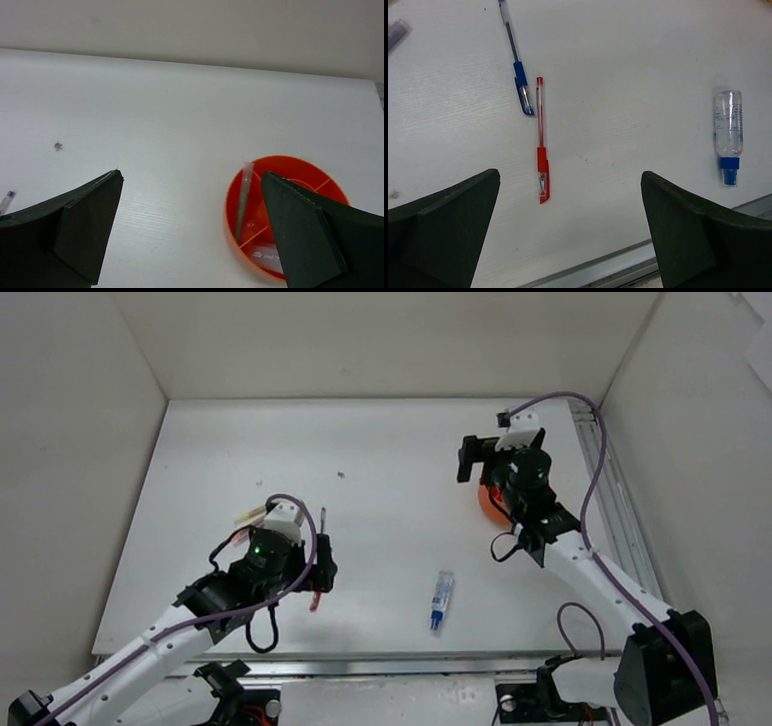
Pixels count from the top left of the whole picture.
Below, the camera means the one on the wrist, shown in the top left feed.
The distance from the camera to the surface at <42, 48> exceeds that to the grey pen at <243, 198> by 29 cm.
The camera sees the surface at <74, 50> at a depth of 58 cm.
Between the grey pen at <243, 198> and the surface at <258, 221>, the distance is 5 cm.
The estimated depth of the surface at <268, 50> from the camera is 49 cm.
